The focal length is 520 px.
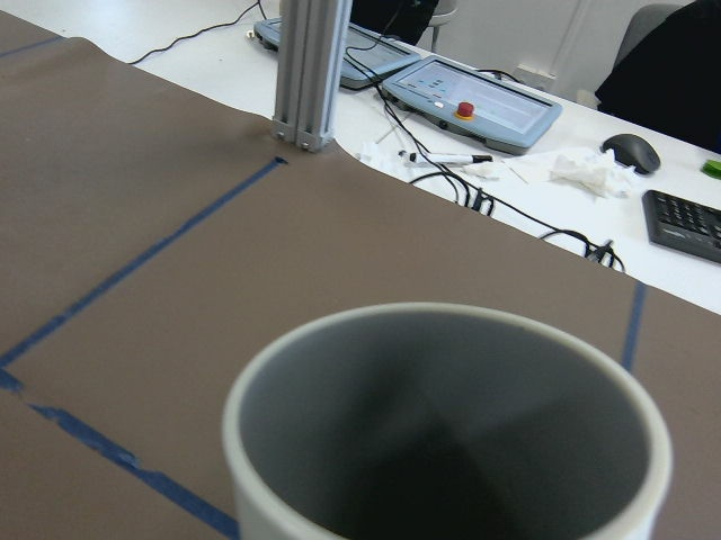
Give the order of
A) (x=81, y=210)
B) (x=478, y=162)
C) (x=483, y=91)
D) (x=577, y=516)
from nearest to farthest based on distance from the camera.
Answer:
(x=577, y=516) → (x=81, y=210) → (x=478, y=162) → (x=483, y=91)

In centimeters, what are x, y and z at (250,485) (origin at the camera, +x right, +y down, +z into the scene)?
(-2.0, 3.8, 9.2)

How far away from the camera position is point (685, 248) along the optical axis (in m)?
0.758

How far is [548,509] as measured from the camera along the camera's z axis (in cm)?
12.6

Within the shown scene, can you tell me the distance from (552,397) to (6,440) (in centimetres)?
33.1

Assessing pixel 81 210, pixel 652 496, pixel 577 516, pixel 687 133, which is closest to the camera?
pixel 652 496

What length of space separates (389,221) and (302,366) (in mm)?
422

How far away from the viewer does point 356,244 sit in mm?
501

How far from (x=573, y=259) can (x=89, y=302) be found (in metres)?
0.450

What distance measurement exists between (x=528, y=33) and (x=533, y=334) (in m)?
2.418

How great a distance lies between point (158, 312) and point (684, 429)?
1.376 feet

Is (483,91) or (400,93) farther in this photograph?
(483,91)

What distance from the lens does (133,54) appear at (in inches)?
37.51

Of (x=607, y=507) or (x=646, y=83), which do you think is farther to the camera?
(x=646, y=83)

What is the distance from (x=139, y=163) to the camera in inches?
21.23

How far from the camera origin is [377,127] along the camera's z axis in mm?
883

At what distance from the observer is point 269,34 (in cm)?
103.2

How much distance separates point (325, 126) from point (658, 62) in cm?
101.5

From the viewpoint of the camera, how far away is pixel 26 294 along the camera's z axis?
395mm

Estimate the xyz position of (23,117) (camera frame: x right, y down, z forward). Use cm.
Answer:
(-37.1, -16.5, 56.8)

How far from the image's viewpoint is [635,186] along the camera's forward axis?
87.8cm

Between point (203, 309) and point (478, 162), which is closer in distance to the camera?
point (203, 309)

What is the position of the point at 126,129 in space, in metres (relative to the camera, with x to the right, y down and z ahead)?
(-0.263, -0.155, 0.583)
